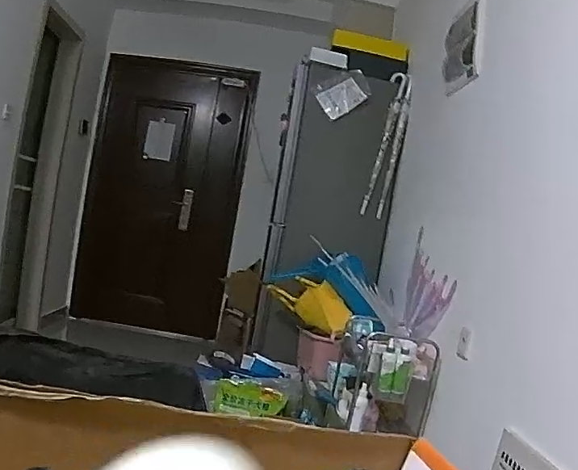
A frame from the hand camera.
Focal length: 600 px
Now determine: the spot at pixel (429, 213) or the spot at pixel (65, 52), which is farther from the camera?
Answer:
spot at pixel (65, 52)
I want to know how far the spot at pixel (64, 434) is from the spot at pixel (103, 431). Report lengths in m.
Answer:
0.02
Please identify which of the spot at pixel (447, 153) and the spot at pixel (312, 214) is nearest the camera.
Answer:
spot at pixel (447, 153)
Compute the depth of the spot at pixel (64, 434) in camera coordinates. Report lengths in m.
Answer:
0.29
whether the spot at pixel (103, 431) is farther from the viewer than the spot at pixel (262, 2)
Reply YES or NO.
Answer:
NO
